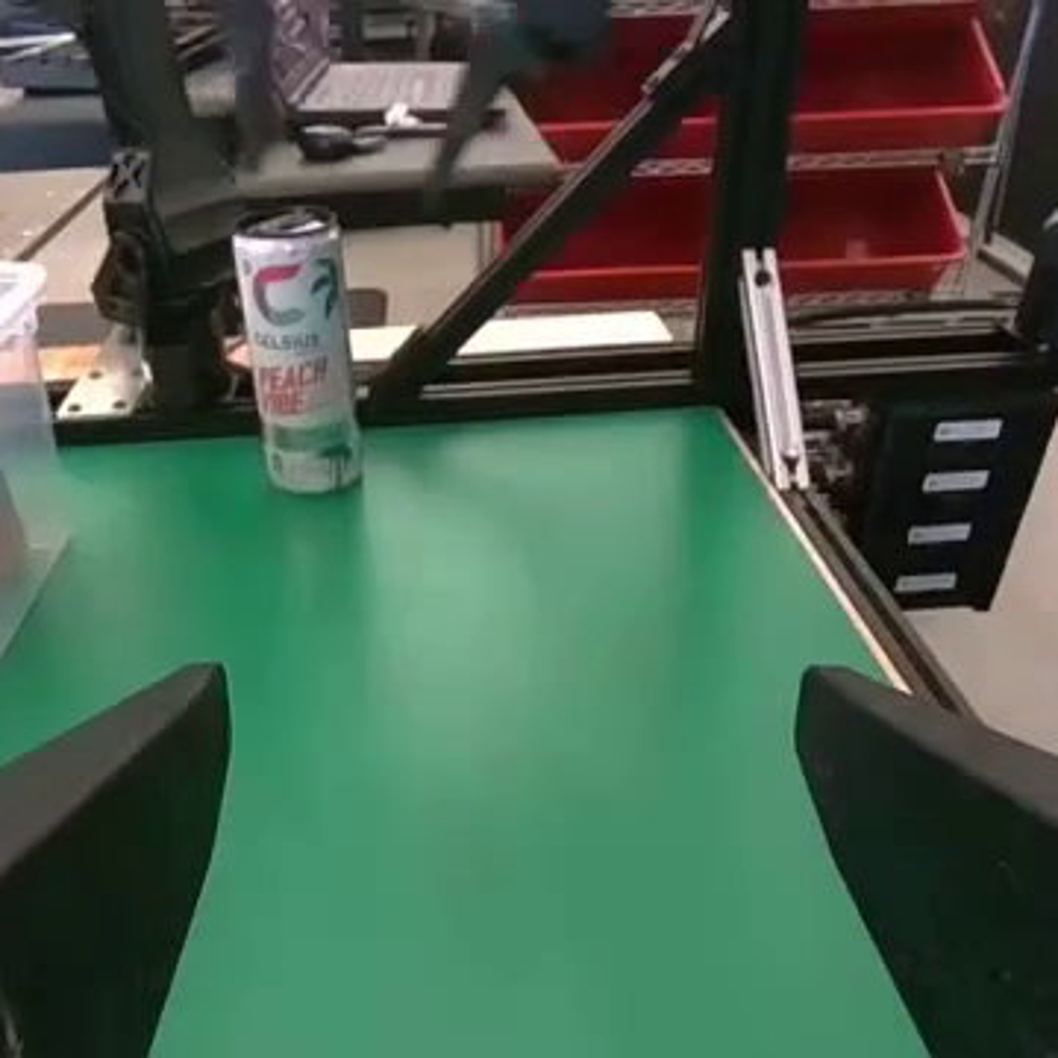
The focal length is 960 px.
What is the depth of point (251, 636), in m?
0.47
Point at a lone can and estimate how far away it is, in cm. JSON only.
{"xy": [298, 351], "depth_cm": 52.8}
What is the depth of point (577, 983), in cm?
31.8
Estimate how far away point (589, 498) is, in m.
0.57
